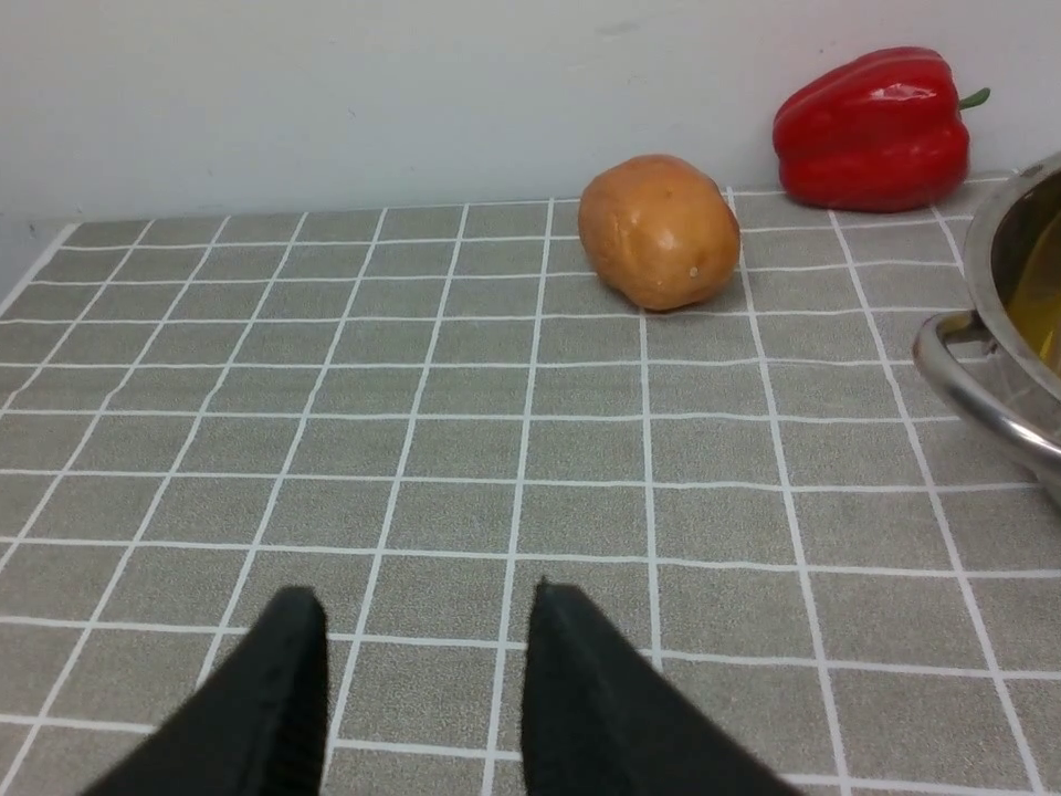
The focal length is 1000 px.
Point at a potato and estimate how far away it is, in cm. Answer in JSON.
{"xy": [658, 228], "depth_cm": 42.9}
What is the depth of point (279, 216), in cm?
58.8
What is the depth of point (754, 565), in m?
0.328
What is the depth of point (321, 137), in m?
0.570
